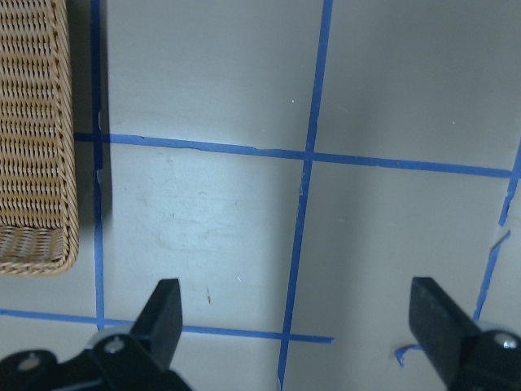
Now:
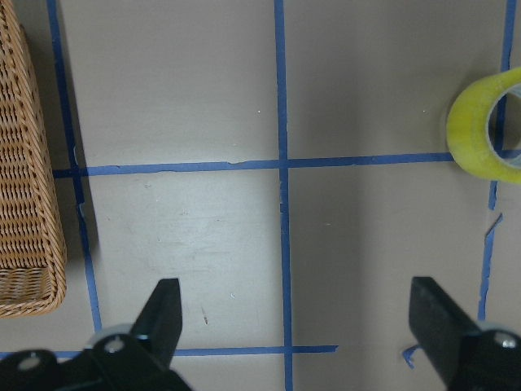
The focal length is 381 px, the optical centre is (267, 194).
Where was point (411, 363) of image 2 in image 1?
[402, 362]
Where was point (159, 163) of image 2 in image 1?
[184, 139]
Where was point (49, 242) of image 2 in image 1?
[67, 205]
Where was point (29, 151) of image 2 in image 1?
[59, 110]
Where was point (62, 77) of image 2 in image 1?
[96, 38]
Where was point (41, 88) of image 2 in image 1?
[72, 46]
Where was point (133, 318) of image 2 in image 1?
[137, 289]
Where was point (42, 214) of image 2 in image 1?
[64, 176]
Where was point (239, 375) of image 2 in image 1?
[235, 356]
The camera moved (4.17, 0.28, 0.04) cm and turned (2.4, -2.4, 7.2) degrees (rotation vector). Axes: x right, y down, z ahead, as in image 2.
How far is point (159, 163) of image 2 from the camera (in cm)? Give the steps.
Match in image 1: (184, 139)
Lens distortion: small
Without the rotation = (184, 139) rotated by (-2.4, 2.4, -7.2) degrees = (196, 165)
Disparity in x = 196 - 159 = 37 px
Pixels from centre = 196 - 267 = -71 px
Depth = (focal length × move right - pixels from centre × move ahead) / disparity = (381 × 4.17 - (-71) × 0.04) / 37 = (1588.77 - (-2.84)) / 37 = 1591.61 / 37 = 43.0 cm
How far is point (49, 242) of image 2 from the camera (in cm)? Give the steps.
Match in image 1: (67, 205)
Lens distortion: small
Without the rotation = (67, 205) rotated by (-2.4, 2.4, -7.2) degrees = (90, 244)
Disparity in x = 90 - 49 = 41 px
Pixels from centre = 90 - 267 = -177 px
Depth = (focal length × move right - pixels from centre × move ahead) / disparity = (381 × 4.17 - (-177) × 0.04) / 41 = (1588.77 - (-7.08)) / 41 = 1595.85 / 41 = 38.9 cm
